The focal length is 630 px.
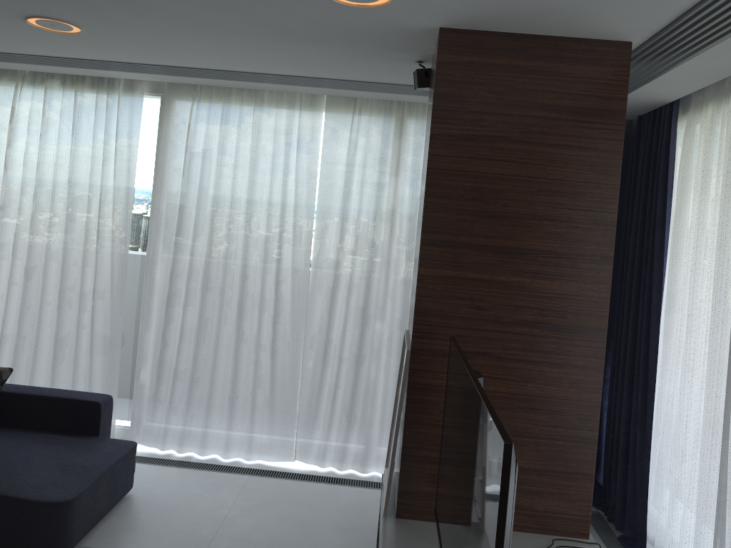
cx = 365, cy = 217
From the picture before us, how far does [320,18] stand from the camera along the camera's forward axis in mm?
2661

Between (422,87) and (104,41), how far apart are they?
5.64ft

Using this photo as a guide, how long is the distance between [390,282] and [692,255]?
1.86 metres

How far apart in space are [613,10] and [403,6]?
763 mm

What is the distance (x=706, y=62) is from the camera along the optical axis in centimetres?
278

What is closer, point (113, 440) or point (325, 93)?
point (113, 440)

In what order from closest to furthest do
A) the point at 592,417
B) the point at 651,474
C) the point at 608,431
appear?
the point at 592,417 → the point at 651,474 → the point at 608,431

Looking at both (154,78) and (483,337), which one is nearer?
(483,337)

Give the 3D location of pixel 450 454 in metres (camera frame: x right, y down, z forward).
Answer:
(0.29, 0.82, 2.19)

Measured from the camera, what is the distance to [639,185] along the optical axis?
155 inches

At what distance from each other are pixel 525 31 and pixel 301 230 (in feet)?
7.38

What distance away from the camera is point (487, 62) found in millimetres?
2617

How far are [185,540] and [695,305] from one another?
291 centimetres

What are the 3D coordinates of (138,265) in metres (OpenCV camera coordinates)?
(-1.64, 0.35, 4.55)

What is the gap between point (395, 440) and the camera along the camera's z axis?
2607 millimetres

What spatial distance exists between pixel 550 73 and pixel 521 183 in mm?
470

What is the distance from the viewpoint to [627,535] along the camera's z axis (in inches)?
144

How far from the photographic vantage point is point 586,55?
2.60 m

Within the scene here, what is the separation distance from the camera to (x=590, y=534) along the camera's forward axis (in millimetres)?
2620

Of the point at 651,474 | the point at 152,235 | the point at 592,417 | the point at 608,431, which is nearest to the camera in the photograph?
the point at 592,417

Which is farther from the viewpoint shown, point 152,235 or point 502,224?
point 152,235

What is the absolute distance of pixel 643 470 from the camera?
3621mm

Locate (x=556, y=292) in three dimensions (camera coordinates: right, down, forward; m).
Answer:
(0.79, 0.31, 2.59)
